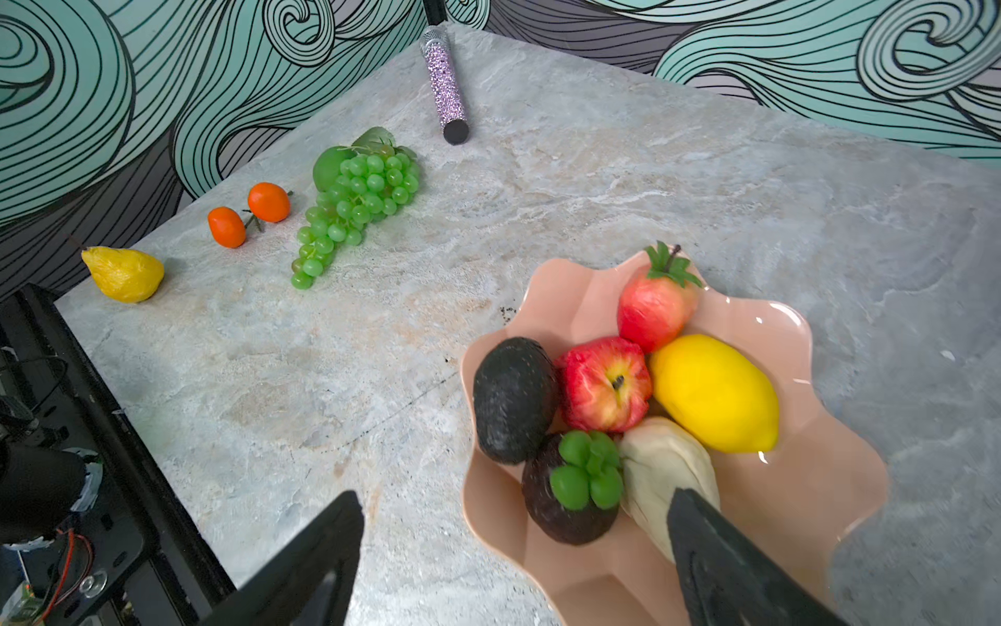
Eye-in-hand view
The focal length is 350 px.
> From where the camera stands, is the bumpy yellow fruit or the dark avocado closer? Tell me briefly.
The dark avocado is nearer.
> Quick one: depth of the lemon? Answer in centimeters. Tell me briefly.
The camera is 22.3 cm from the lemon.
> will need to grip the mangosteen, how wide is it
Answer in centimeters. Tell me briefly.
5.9 cm
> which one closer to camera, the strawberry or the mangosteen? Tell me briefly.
The mangosteen is nearer.
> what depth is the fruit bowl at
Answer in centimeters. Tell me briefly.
Roughly 21.3 cm.
